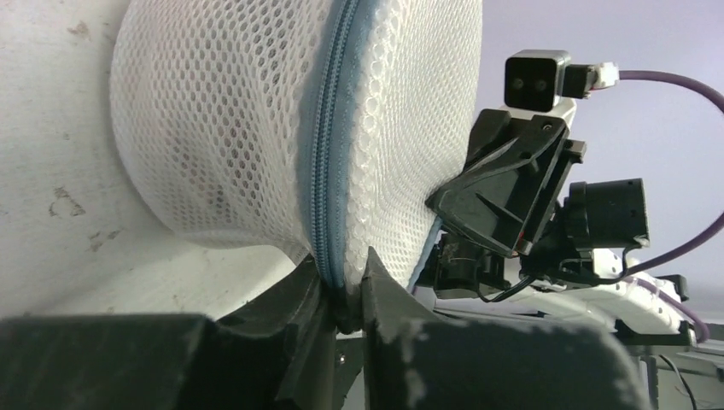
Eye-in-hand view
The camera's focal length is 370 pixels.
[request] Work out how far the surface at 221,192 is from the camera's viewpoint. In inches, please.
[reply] 5.1 inches
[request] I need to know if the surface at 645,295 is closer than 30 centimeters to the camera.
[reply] no
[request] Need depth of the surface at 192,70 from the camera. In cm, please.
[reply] 11.6 centimeters
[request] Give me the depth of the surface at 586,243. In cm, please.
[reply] 30.3 centimeters
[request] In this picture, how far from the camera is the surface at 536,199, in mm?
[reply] 257 millimeters
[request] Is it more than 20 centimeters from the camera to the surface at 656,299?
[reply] yes
